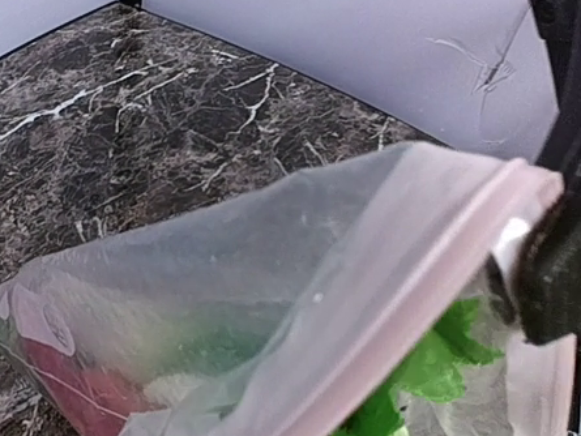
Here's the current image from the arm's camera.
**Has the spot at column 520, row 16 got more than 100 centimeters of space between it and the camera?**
no

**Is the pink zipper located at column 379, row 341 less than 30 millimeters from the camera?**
no

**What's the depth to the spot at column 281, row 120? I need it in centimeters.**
roughly 52.2 centimeters

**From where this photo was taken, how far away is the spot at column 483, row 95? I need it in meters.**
roughly 0.591 meters

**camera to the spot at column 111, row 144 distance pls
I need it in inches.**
roughly 16.7 inches

